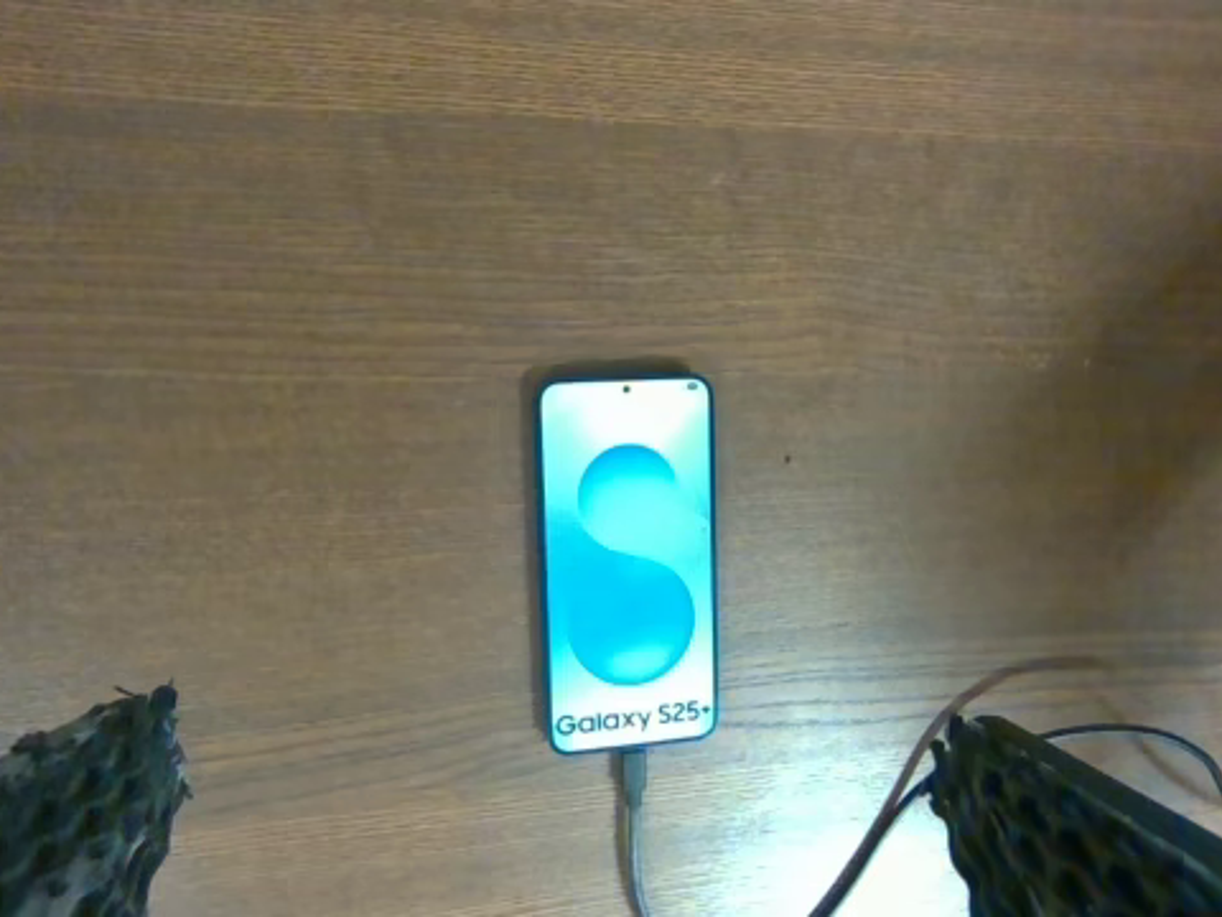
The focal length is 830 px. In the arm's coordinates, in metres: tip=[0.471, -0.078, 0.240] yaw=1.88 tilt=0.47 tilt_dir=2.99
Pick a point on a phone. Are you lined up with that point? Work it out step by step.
Phone: pixel (627, 429)
Spot straight below the gripper: (437, 519)
Gap right in the image: about 0.077 m
Gap up in the image: about 0.037 m
Image right, in the arm's axes = (cos(yaw), sin(yaw)) = (cos(1.88), sin(1.88)) = (-0.304, 0.953)
Image up, in the arm's axes = (-sin(yaw), cos(yaw)) = (-0.953, -0.304)
Move = gap right * image right + gap up * image up = 0.077 * (-0.304, 0.953) + 0.037 * (-0.953, -0.304) = (-0.059, 0.062) m
Goal = tip + move = (0.471, -0.078) + (-0.059, 0.062) = (0.412, -0.016) m
Distance to move = sqrt((-0.059)^2 + 0.062^2) = 0.086 m
Lined up (within 0.02 m)? 0.086 >= 0.02, so no
